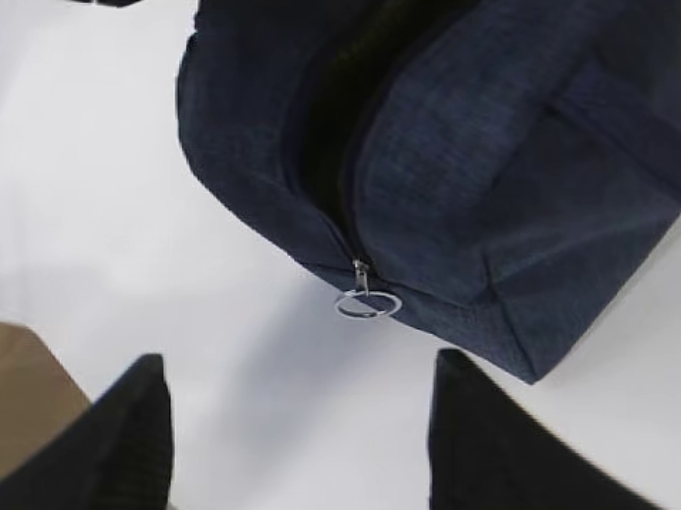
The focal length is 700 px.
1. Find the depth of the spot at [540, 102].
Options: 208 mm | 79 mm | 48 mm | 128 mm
208 mm
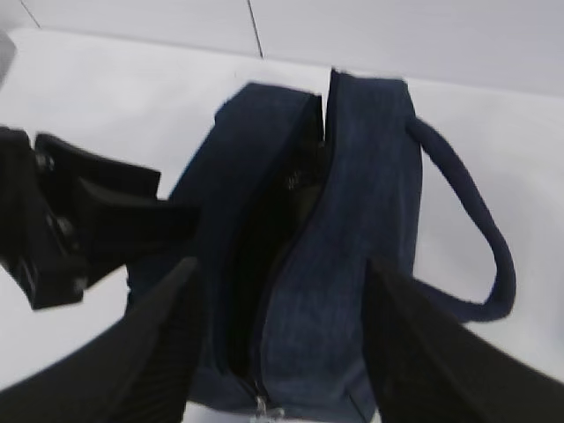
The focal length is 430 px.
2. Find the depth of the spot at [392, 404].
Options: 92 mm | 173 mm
92 mm
